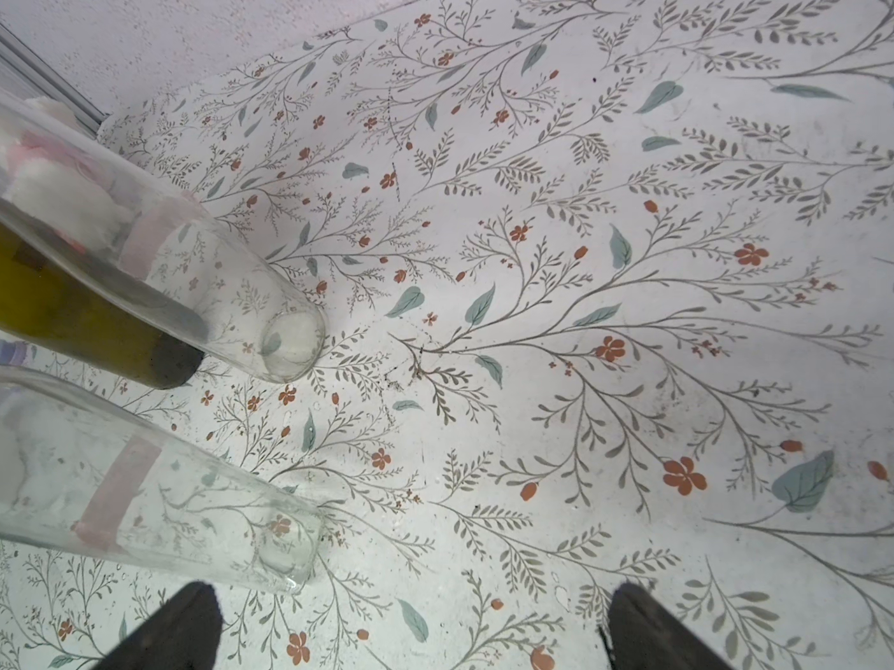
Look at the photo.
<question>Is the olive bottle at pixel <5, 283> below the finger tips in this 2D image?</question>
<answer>No.</answer>
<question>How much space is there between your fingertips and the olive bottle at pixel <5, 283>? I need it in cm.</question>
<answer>35.7cm.</answer>
